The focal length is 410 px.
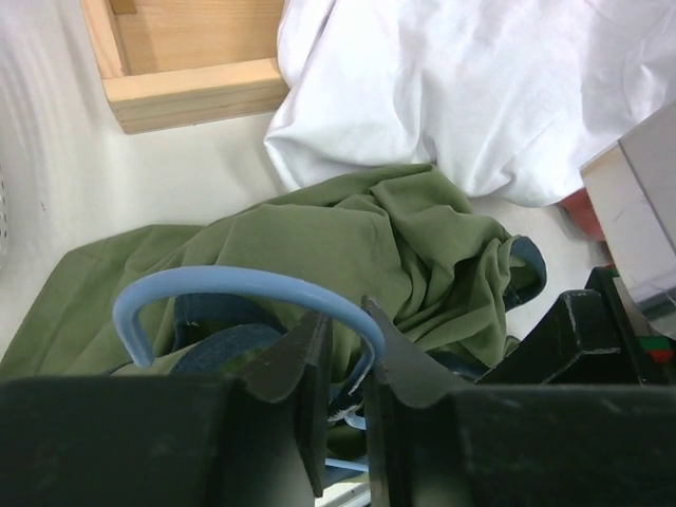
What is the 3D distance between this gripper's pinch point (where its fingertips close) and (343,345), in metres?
0.11

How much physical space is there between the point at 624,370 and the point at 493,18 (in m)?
0.26

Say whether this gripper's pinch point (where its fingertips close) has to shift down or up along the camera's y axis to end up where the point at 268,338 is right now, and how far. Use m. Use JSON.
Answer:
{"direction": "down", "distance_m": 0.025}

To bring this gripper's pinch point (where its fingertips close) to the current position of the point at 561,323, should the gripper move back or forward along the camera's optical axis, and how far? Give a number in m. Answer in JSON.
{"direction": "back", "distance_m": 0.030}

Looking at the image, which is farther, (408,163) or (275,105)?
(275,105)

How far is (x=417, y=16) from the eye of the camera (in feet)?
0.96

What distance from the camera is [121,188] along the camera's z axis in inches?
11.87

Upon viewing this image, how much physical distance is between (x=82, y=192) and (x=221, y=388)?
0.32 m

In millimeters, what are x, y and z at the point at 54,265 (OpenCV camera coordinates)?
(-200, 8, 283)

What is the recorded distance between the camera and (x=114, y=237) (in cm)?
28.5

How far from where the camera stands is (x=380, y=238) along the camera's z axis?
0.886 feet

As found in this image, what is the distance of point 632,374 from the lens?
0.10 meters

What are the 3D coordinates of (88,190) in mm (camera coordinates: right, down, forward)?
(-184, -46, 295)

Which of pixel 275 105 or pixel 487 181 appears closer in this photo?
pixel 487 181

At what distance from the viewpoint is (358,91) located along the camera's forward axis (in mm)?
285

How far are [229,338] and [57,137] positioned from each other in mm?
217

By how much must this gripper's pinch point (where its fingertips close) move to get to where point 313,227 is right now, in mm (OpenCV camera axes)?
(-19, -35, 97)

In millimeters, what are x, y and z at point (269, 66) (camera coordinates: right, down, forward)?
(-52, -133, 290)

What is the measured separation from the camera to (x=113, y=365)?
0.26 metres

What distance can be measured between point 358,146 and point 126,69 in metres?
0.17

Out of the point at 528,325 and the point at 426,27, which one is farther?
the point at 528,325

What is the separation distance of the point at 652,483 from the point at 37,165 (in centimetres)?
36.2

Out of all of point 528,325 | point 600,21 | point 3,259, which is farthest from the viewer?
point 528,325

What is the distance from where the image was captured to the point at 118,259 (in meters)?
0.28

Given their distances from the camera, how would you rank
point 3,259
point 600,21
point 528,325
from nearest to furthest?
point 3,259, point 600,21, point 528,325

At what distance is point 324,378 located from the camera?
0.350ft
